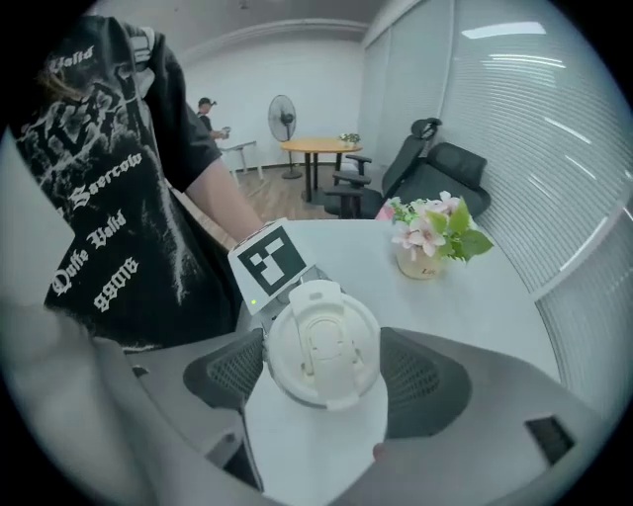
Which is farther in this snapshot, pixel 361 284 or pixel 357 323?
pixel 361 284

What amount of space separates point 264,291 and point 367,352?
4.21 inches

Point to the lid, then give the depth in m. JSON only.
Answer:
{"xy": [321, 336], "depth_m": 0.090}

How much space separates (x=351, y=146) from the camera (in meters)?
1.423

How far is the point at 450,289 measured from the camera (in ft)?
1.058

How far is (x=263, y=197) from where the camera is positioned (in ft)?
7.566

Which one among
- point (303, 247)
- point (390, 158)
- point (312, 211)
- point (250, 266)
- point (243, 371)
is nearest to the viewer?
point (243, 371)

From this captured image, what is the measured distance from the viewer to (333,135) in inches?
102.44

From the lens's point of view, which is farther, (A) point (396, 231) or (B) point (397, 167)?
(B) point (397, 167)

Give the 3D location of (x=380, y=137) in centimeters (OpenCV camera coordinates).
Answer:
(81.5, -157.4, 159.6)

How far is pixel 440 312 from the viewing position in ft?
0.934

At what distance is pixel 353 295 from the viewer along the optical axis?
0.326 metres

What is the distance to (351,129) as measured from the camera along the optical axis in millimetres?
2473

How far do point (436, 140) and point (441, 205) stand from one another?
1029mm

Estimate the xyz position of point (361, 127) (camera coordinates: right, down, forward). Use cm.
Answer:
(78.8, -237.6, 220.8)

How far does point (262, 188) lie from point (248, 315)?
2.789 m

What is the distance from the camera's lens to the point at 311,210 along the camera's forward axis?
1997mm
